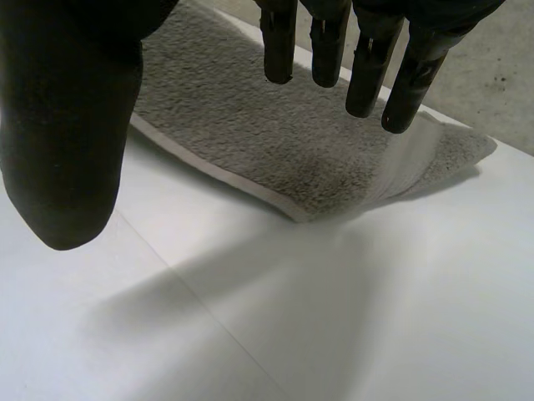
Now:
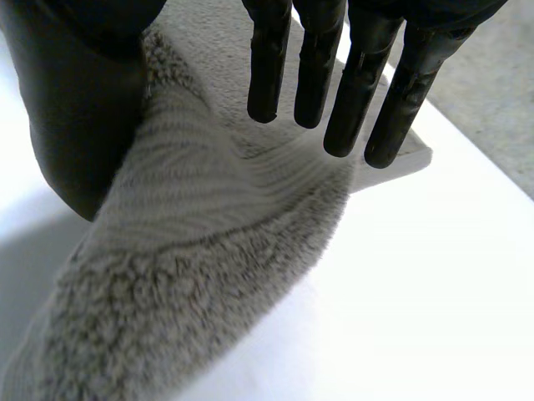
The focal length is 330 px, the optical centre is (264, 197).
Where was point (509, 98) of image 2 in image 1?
out of view
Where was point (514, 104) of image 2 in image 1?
out of view
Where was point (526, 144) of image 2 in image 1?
out of view
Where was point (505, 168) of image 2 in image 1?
out of view
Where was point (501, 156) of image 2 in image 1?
out of view
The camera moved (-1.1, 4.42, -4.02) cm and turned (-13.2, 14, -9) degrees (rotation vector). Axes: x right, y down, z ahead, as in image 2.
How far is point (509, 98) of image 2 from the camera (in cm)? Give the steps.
Same point in image 1: out of view, so can't triangulate
Depth ≈ 52.4 cm
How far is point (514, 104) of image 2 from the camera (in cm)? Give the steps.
Same point in image 1: out of view, so can't triangulate
Depth ≈ 52.3 cm
